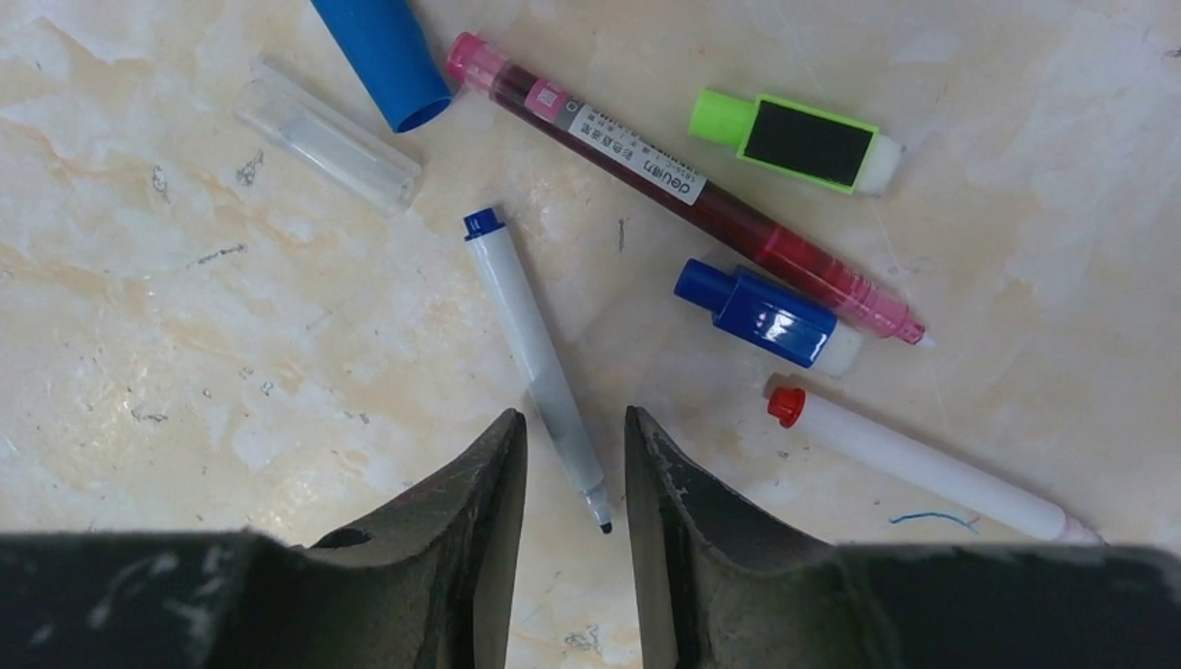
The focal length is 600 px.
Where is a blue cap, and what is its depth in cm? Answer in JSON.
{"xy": [765, 314], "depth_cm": 12.7}
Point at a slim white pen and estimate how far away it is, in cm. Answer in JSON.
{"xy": [489, 243], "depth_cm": 13.7}
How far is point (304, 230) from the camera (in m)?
0.147
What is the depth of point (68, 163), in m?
0.150
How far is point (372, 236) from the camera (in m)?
0.145
